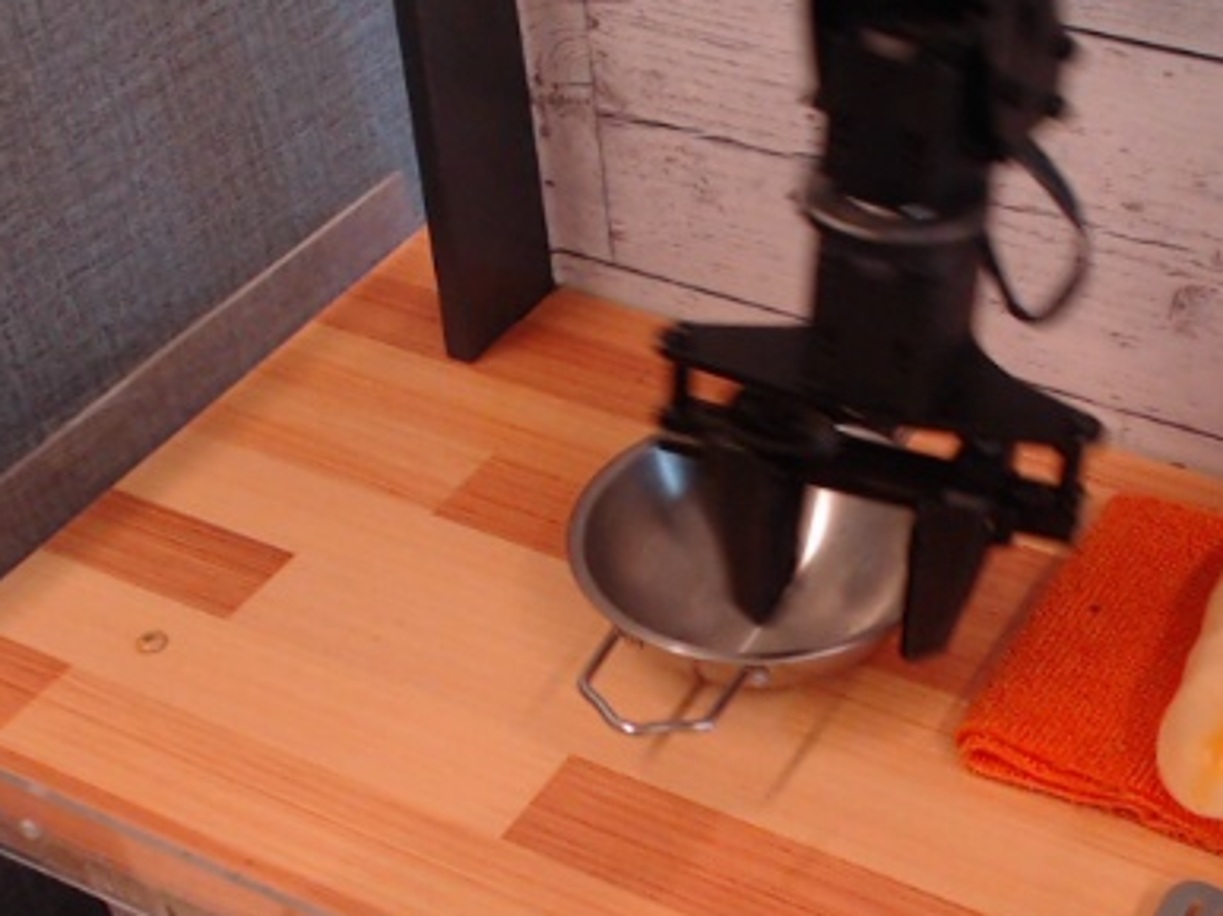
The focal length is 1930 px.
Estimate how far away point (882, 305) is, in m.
0.40
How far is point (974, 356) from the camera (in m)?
0.44
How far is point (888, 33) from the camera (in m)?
0.37
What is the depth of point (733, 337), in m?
0.43
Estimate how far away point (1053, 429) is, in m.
0.42
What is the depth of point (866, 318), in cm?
40.6
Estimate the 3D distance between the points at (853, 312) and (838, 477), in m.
0.05
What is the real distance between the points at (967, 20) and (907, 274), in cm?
5.0
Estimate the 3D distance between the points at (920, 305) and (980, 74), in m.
0.05
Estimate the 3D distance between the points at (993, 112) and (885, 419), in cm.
7.3
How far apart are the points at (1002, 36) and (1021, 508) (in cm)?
10.9
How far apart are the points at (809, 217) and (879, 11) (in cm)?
4.2
